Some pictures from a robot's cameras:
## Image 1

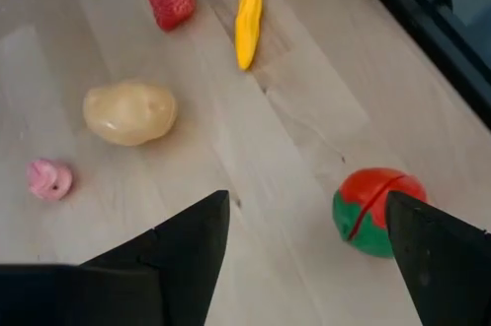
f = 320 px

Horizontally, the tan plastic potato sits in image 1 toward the left.
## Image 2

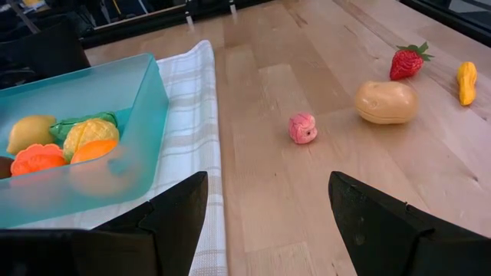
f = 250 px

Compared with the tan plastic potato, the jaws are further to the left in the image.
